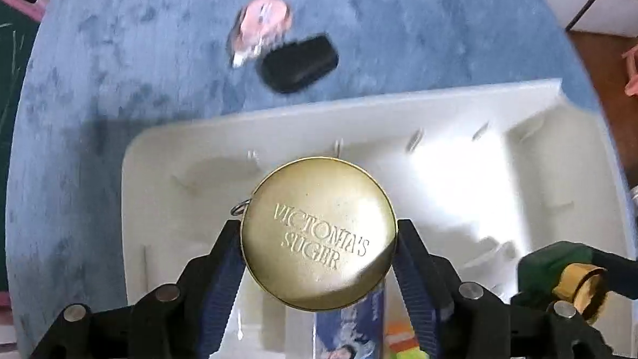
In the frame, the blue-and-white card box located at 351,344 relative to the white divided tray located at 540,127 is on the left.
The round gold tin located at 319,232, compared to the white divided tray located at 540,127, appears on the left side in the image.
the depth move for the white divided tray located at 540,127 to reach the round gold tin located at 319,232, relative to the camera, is closer
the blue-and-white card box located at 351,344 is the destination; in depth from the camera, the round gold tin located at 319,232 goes farther
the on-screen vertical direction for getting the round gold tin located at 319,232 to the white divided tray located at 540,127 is up
